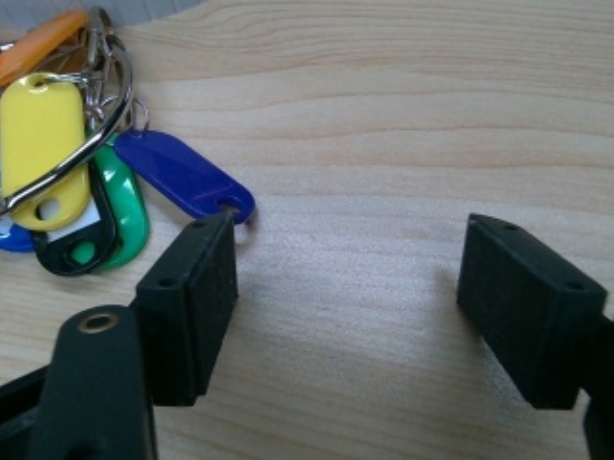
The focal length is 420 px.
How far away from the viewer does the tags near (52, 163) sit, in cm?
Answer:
The camera is 11 centimeters from the tags near (52, 163).
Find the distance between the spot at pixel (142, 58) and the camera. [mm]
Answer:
151 millimeters.
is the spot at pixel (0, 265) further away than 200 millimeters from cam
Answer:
no
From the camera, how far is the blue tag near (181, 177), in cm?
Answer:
About 11 centimeters.
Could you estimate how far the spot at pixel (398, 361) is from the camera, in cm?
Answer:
The spot at pixel (398, 361) sits about 10 centimeters away.
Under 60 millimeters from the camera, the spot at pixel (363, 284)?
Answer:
no
